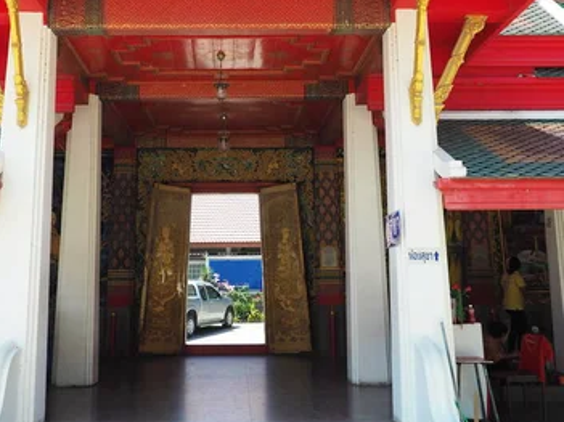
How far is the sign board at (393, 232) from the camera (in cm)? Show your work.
Edge pixels: (393, 211), (393, 247)
Real size ≈ 26.2 cm
Apparent size = 247 - 211 = 36 px
Focal length ≈ 740 px
Distance = focal length * real size / apparent size = 740 * 26.2 / 36 = 538.6 cm
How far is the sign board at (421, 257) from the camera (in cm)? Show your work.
Edge pixels: (407, 255), (439, 257)
Real size ≈ 22.4 cm
Apparent size = sqrt((439 - 407)^2 + (257 - 255)^2) = 32 px
Distance = focal length * real size / apparent size = 740 * 22.4 / 32 = 518.0 cm
